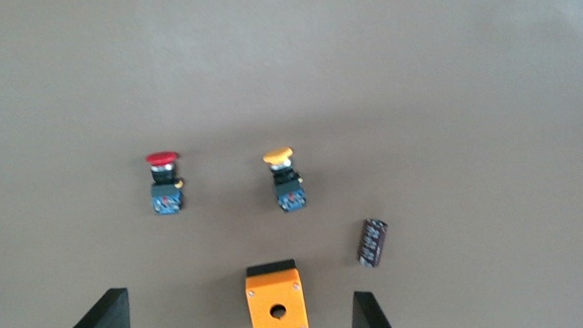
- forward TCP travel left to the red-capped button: 33 cm
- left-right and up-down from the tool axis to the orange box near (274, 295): right: 2 cm; down: 15 cm
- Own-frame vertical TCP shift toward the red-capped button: up
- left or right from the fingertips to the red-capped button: left
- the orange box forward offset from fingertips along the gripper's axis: 31 cm
